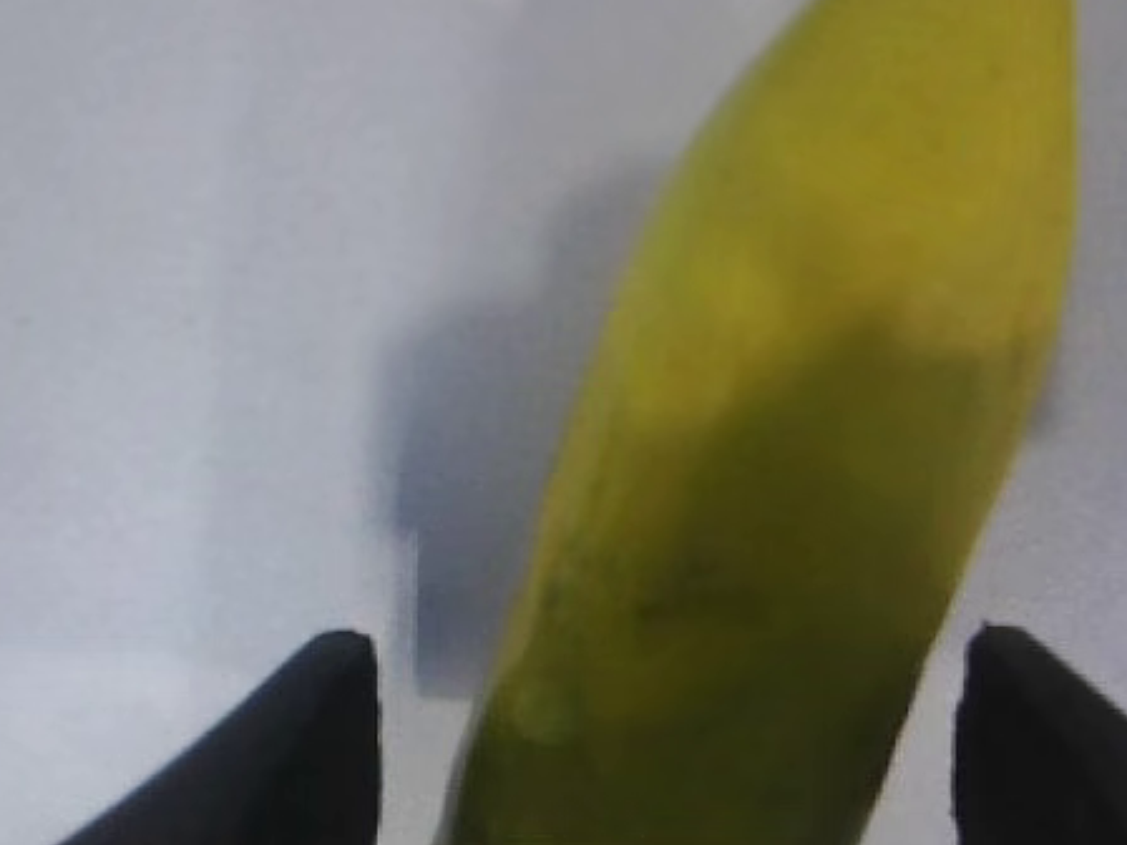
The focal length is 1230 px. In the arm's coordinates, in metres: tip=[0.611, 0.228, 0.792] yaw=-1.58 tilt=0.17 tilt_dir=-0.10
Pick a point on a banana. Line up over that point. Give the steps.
Banana: pixel (798, 509)
Spot straight below the gripper: (667, 717)
Gap right in the image ≈ 0.008 m
Gap up in the image ≈ 0.029 m
Image right, in the arm's axes = (cos(yaw), sin(yaw)) = (cos(-1.58), sin(-1.58)) = (-0.009, -1.000)
Image up, in the arm's axes = (-sin(yaw), cos(yaw)) = (1.000, -0.009)
Move = gap right × image right + gap up × image up = 0.008 × (-0.009, -1.000) + 0.029 × (1.000, -0.009) = (0.029, -0.008) m
Target = tip + move = (0.611, 0.228) + (0.029, -0.008) = (0.640, 0.220) m
Distance to move = √(0.029² + (-0.008)²) = 0.030 m
Lined up before moving (within 0.02 m)? 0.030 ≥ 0.02, so no
